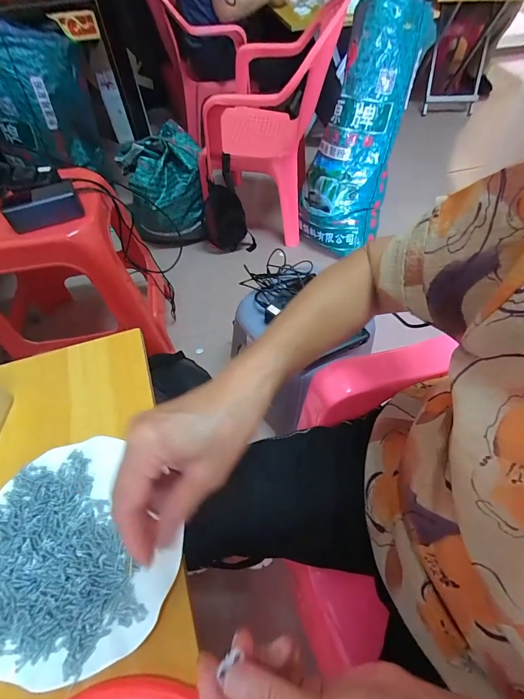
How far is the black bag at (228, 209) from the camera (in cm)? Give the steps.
Edges: (222, 153), (239, 246)
Actual size ≈ 33.9 cm
Size in pixels = sqrt((239 - 222)^2 + (246 - 153)^2) = 95 px
Focal length ≈ 330 px
Depth = focal length * actual size / size in pixels = 330 * 33.9 / 95 = 117.8 cm
